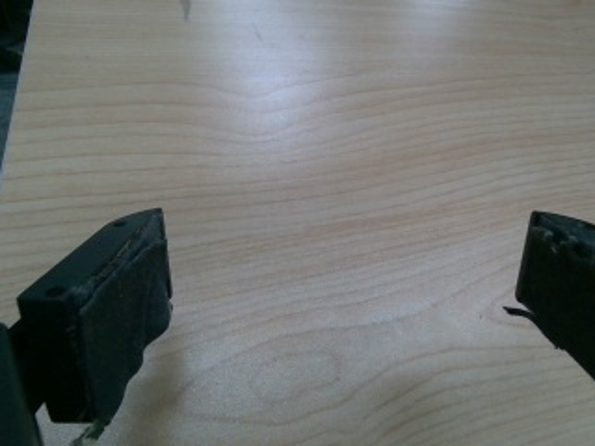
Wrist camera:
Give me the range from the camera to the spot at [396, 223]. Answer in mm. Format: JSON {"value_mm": 146}
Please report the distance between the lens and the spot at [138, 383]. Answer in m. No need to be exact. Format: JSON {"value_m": 0.10}
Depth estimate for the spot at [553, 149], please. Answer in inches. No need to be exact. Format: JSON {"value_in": 7}
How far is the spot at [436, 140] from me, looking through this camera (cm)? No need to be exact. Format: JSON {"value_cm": 18}
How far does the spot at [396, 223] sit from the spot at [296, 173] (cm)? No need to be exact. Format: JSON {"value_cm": 4}
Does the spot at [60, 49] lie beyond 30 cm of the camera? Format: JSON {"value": false}
